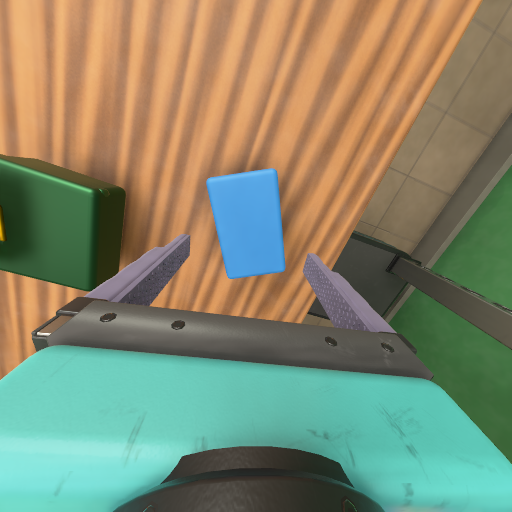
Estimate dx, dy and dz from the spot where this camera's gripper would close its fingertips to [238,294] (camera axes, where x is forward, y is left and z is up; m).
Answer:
(0.207, 0.031, -0.088)

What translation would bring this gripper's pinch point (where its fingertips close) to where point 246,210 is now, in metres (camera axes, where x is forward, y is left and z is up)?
(0.059, 0.006, 0.063)

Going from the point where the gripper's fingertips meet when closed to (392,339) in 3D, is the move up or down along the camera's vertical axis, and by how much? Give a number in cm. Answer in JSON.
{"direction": "down", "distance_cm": 3.8}

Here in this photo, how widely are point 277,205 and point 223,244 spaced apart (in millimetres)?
99

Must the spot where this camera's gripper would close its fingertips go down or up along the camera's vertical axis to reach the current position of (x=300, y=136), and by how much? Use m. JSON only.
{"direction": "up", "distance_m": 0.193}

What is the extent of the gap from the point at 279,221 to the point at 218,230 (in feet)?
0.301

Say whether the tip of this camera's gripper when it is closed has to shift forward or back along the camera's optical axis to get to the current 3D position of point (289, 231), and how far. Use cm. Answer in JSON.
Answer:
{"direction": "forward", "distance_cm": 15.6}

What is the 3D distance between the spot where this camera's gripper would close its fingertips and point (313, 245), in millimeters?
210

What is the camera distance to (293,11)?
249 mm

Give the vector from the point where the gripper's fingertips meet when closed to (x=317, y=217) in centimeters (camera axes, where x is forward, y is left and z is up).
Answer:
(14.7, -12.5, 7.1)

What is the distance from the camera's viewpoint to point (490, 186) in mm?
921

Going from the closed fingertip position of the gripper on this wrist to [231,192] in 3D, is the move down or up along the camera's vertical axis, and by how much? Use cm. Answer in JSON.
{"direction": "up", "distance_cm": 8.6}

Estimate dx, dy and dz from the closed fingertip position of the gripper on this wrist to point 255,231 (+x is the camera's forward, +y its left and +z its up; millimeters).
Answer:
(71, -7, 35)

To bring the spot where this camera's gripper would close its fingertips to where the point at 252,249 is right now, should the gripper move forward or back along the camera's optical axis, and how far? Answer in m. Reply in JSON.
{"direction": "forward", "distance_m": 0.082}

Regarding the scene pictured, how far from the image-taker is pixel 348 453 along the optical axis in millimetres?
41

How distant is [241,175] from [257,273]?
0.491 feet

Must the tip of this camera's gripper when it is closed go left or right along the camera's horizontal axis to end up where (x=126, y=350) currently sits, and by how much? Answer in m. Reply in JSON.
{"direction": "left", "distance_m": 0.033}

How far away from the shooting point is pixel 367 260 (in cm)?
89.6

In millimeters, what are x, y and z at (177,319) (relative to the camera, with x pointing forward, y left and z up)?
(70, 30, -24)

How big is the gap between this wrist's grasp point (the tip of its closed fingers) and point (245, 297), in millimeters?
232
